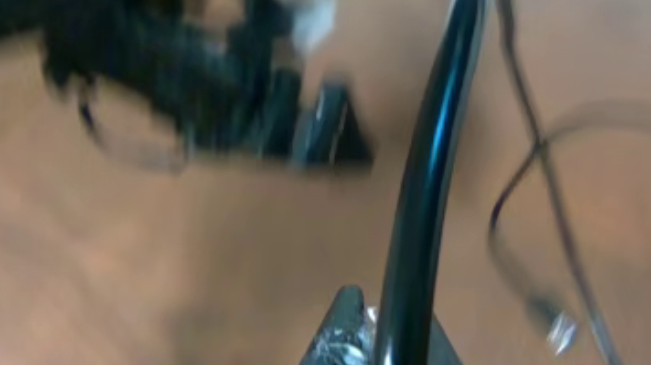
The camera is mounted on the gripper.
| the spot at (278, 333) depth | 51 centimetres |
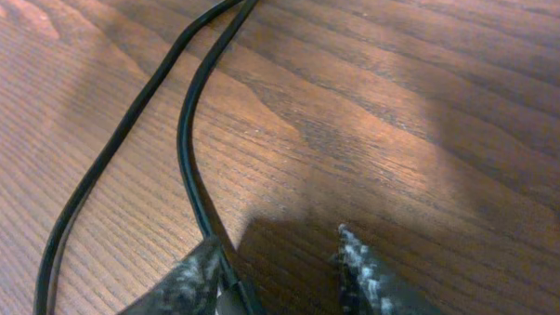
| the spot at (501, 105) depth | 10 centimetres |
